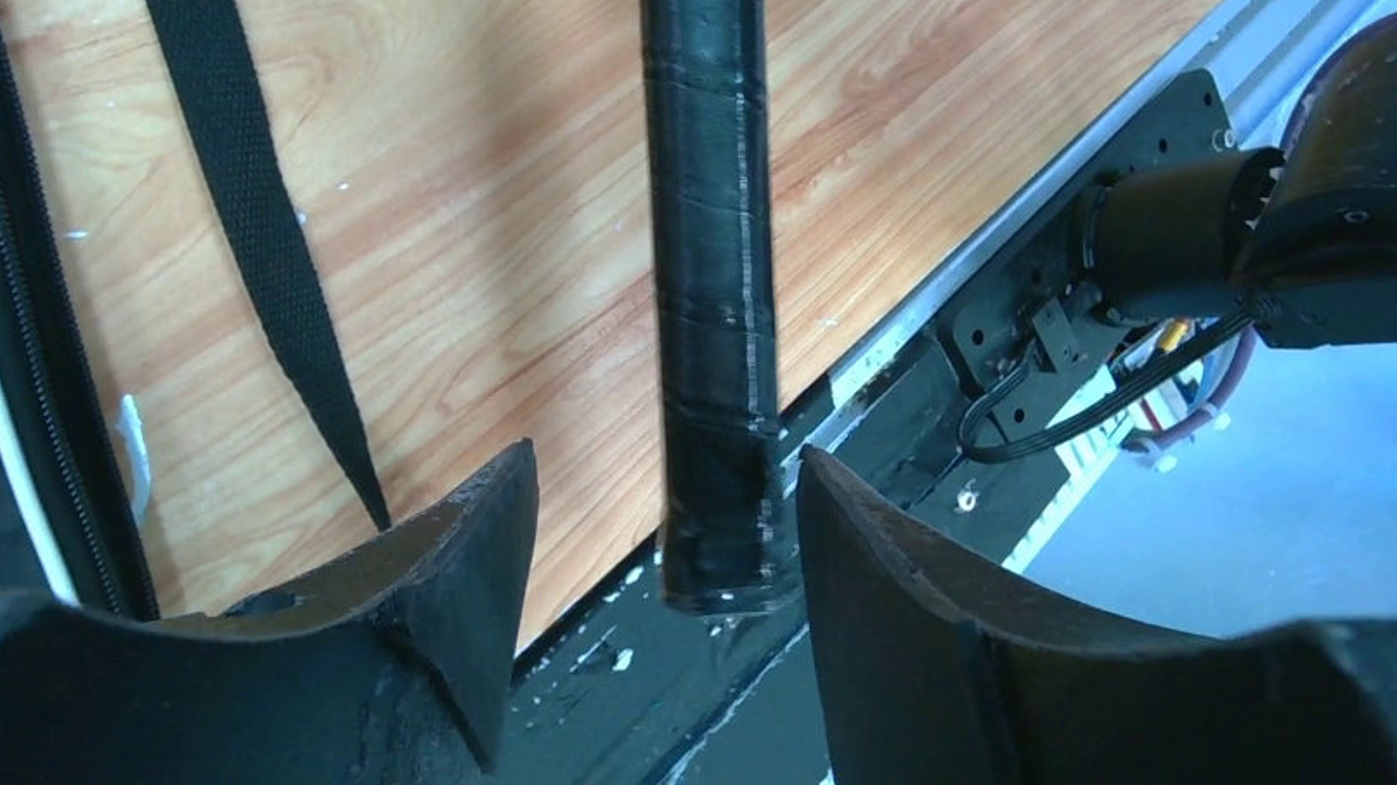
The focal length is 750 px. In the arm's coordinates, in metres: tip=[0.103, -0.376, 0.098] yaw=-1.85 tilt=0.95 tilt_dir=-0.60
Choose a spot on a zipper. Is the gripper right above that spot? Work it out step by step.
Zipper: pixel (42, 347)
Where the gripper would land: (668, 464)
Error right in the picture ≈ -0.119 m
Error up in the picture ≈ 0.022 m
Picture right, in the arm's axes = (cos(yaw), sin(yaw)) = (cos(-1.85), sin(-1.85)) = (-0.276, -0.961)
Picture up, in the arm's axes = (-sin(yaw), cos(yaw)) = (0.961, -0.276)
Move = error right · picture right + error up · picture up = -0.119 · (-0.276, -0.961) + 0.022 · (0.961, -0.276) = (0.054, 0.108) m
New position = tip + move = (0.103, -0.376) + (0.054, 0.108) = (0.157, -0.268) m
Length of the move = √(0.054² + 0.108²) = 0.121 m
Lined up (within 0.02 m)? 0.121 ≥ 0.02, so no
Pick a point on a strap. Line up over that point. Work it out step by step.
Strap: pixel (241, 125)
Where the gripper would land: (668, 464)
Error right in the picture ≈ -0.083 m
Error up in the picture ≈ 0.078 m
Picture right, in the arm's axes = (cos(yaw), sin(yaw)) = (cos(-1.85), sin(-1.85)) = (-0.276, -0.961)
Picture up, in the arm's axes = (-sin(yaw), cos(yaw)) = (0.961, -0.276)
Move = error right · picture right + error up · picture up = -0.083 · (-0.276, -0.961) + 0.078 · (0.961, -0.276) = (0.098, 0.058) m
New position = tip + move = (0.103, -0.376) + (0.098, 0.058) = (0.201, -0.318) m
Length of the move = √(0.098² + 0.058²) = 0.114 m
Lined up before moving (within 0.02 m)? 0.114 ≥ 0.02, so no
